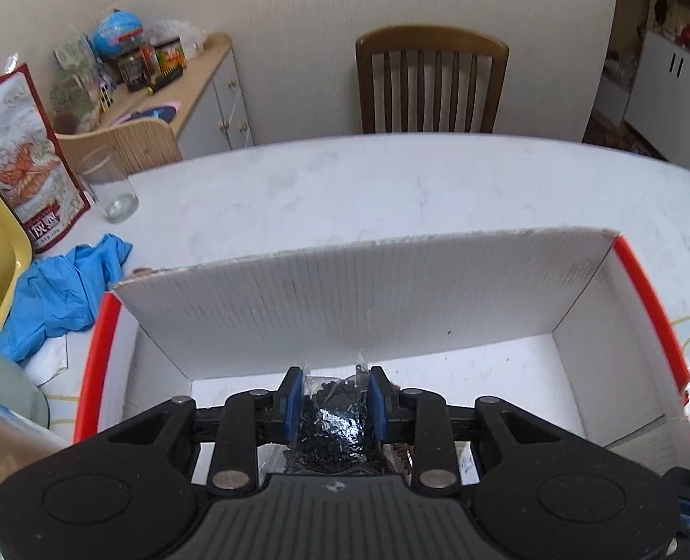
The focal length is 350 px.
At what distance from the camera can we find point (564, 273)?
0.607 ft

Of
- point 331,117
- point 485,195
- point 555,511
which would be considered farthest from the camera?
point 331,117

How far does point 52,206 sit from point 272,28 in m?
0.775

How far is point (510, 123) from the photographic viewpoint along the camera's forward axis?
1.087 meters

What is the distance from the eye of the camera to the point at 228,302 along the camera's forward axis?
0.556 feet

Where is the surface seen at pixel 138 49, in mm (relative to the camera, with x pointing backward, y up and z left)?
(-550, 511, 446)

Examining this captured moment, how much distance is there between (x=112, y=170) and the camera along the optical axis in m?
0.306

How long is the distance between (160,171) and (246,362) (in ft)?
1.082

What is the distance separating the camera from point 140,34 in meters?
0.586

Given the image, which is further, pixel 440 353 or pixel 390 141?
pixel 390 141

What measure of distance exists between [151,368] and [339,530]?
171mm

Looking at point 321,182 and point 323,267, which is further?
point 321,182

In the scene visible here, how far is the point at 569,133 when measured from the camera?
43.96 inches

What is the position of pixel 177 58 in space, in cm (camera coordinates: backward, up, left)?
(-61.2, 50.3, 36.9)

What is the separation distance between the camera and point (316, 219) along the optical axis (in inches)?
12.86

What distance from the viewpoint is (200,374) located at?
0.715 ft

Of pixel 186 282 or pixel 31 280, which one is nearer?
pixel 186 282

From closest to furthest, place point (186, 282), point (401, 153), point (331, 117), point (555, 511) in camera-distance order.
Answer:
point (555, 511)
point (186, 282)
point (401, 153)
point (331, 117)

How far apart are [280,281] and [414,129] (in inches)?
39.88

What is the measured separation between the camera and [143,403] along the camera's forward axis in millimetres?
158

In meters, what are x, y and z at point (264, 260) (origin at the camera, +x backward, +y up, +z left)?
(-0.154, 0.009, 0.036)

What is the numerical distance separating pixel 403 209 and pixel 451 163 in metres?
0.104

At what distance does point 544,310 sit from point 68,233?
517 millimetres
